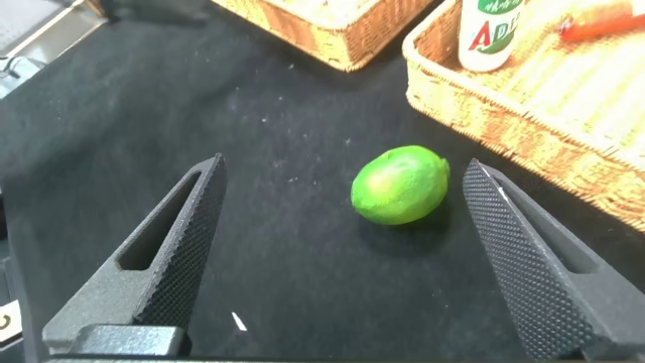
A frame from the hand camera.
how far away is the lime from the camera in this shot
No need to be exact.
Answer: Maybe 0.26 m.
How long is the lime in reality? No need to be exact.
Answer: 0.09 m, roughly.
How wide does the lime measure? No need to be exact.
Answer: I'd say 0.06 m.
